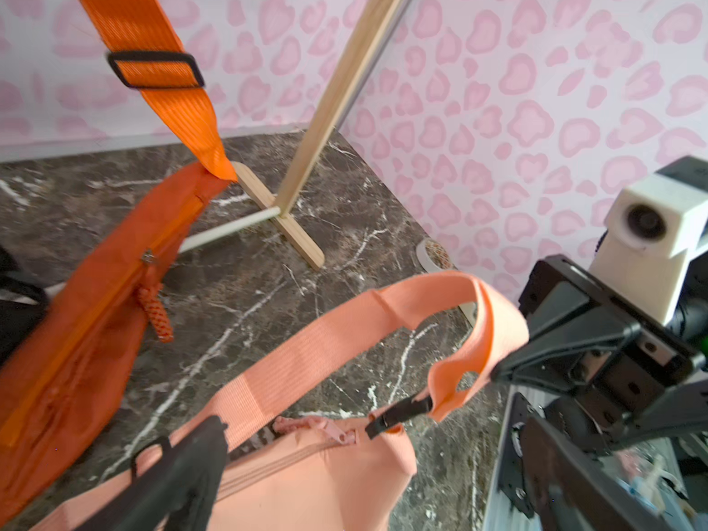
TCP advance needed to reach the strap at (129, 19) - 4.9 inches
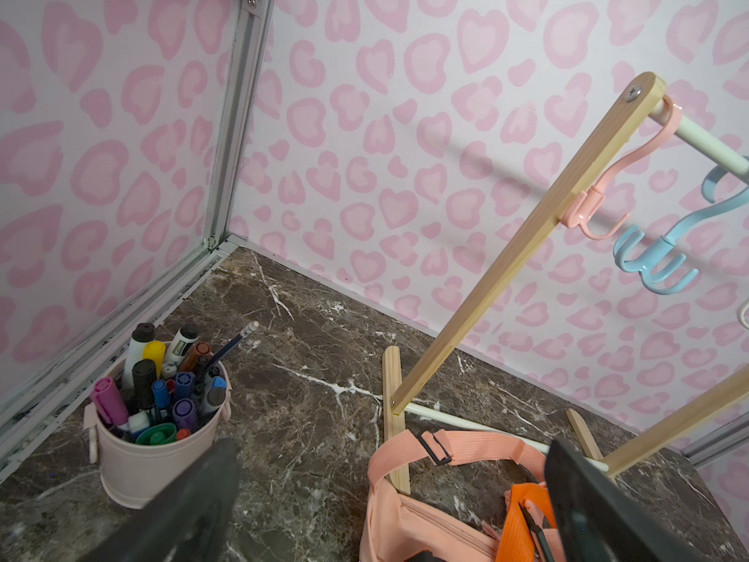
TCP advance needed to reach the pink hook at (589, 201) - 8.8 inches
